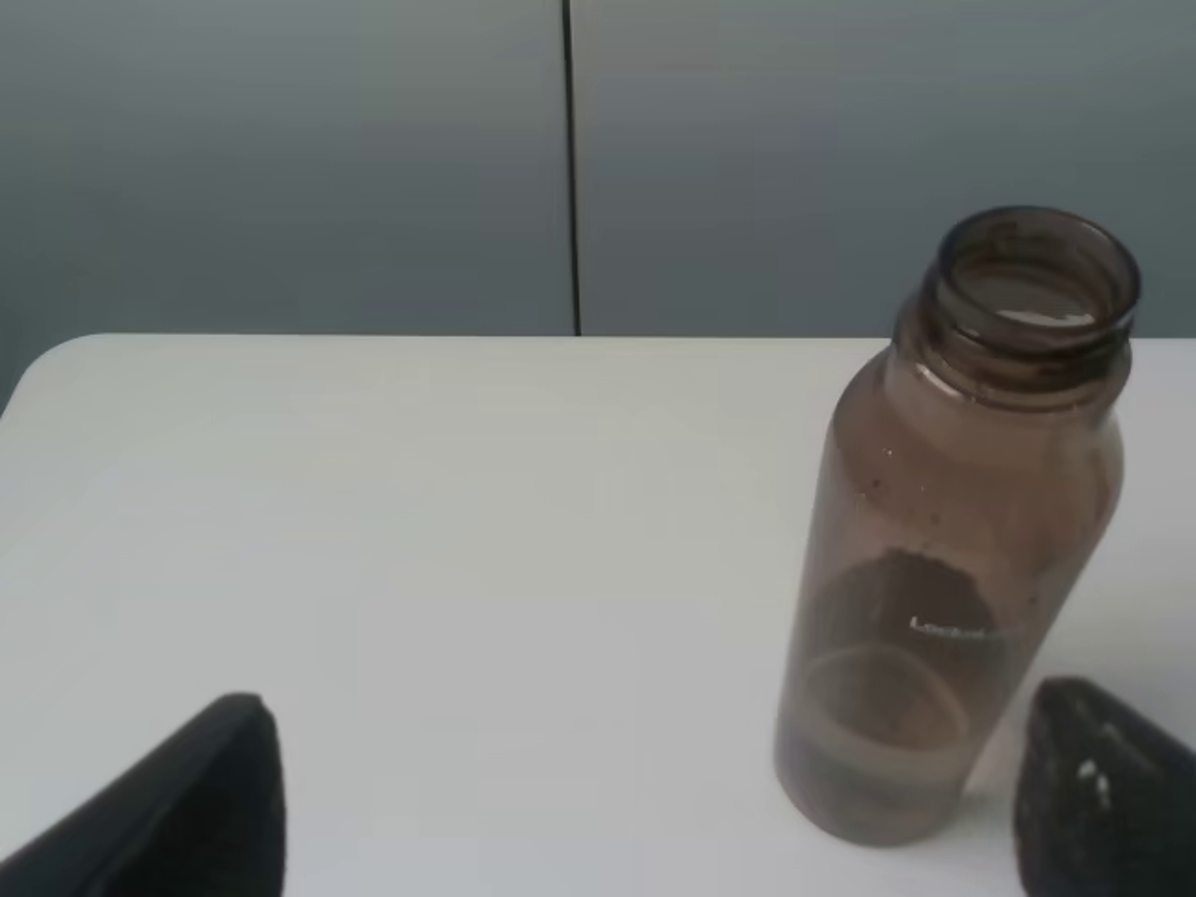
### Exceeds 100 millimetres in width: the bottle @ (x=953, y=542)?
no

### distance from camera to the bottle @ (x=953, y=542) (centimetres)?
24.9 centimetres

